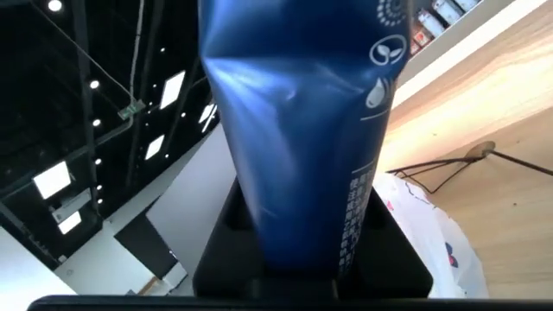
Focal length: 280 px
Estimate depth: the point at (442, 273). Measure in cm. Answer: 27.5 centimetres
What distance is the point at (478, 285) from the camera at? Measure in cm. Answer: 28.8 centimetres
Find the real distance, not the image one, between the point at (191, 254) and the point at (478, 285). Measure in cm. Answer: 77.6 centimetres
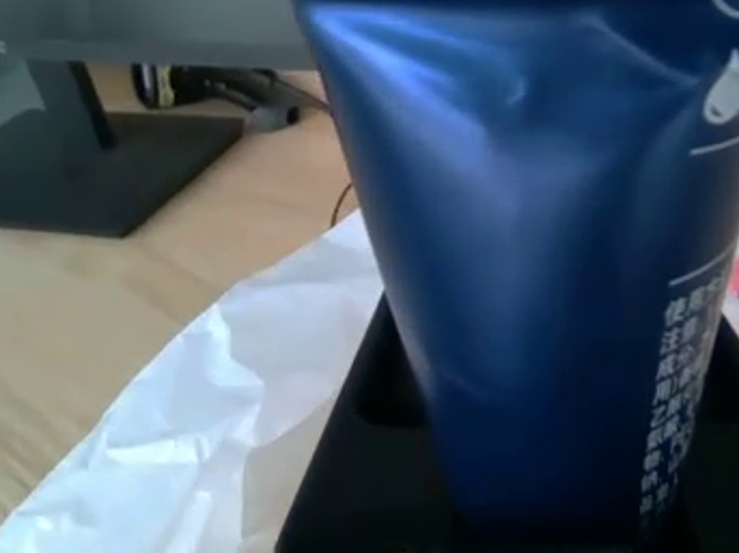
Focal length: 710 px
Estimate depth: the point at (283, 431). Measure in cm. Answer: 21.4 centimetres
What distance is the point at (1, 289) from the camera at? Measure in cm. Answer: 53.8 centimetres
Find the real distance, not the image one, between the point at (74, 347) and the point at (1, 289). Measure in cm. Answer: 10.3 centimetres
